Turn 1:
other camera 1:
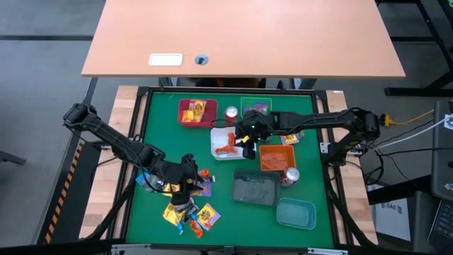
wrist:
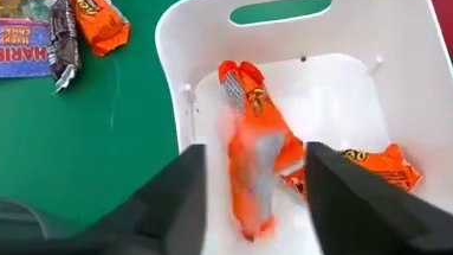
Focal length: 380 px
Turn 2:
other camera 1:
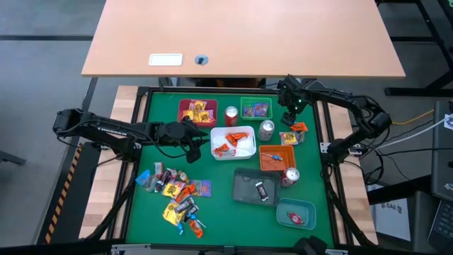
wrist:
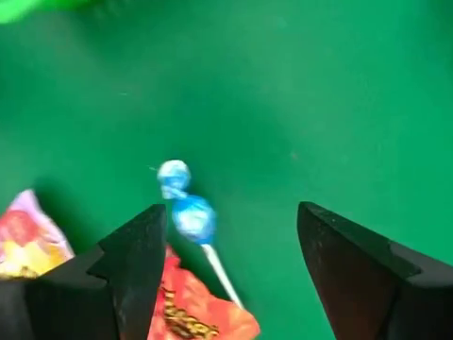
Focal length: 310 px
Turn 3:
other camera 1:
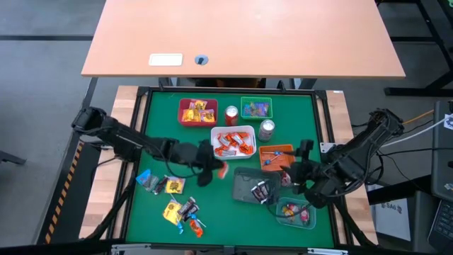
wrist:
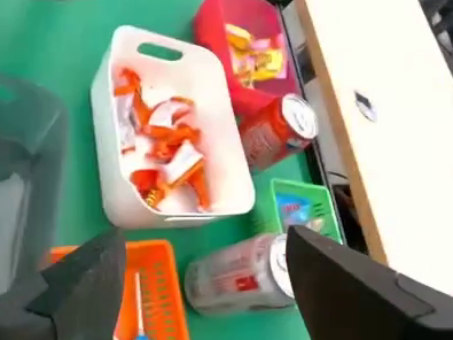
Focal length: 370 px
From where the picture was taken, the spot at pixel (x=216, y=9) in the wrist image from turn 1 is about 21 centimeters away.
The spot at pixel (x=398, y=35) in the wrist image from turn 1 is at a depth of 21 centimeters.
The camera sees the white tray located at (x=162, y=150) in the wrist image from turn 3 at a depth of 40 centimeters.
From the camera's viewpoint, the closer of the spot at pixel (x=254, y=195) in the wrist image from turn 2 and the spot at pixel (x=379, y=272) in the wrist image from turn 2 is the spot at pixel (x=379, y=272) in the wrist image from turn 2.
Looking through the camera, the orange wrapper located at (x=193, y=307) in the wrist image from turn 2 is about 15 centimeters away.
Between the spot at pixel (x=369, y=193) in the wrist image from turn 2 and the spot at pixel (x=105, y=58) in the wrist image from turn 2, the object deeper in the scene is the spot at pixel (x=369, y=193) in the wrist image from turn 2.
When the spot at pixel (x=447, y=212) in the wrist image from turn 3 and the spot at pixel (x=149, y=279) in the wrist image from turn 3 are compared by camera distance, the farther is the spot at pixel (x=447, y=212) in the wrist image from turn 3.
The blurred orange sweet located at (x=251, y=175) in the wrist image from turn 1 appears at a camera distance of 21 centimeters.
